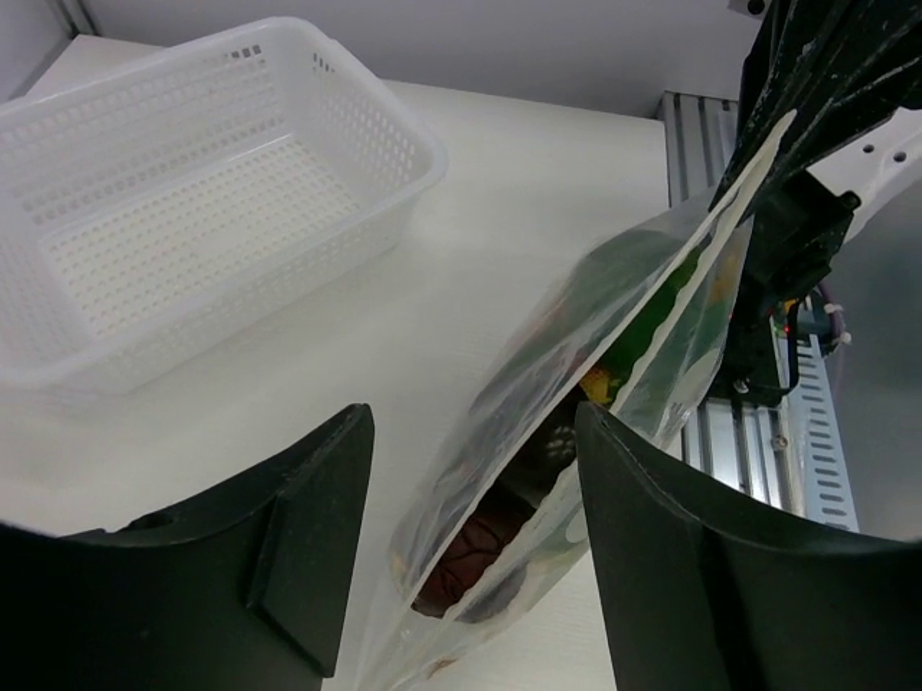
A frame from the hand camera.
if the hand moves 2 centimeters straight ahead, does it still fall short of the bag at pixel (656, 308)
Yes or no?
Yes.
How far must the arm move sideways so the gripper is aligned with the bag at pixel (656, 308)? Reply in plain English.
6 centimeters right, approximately.
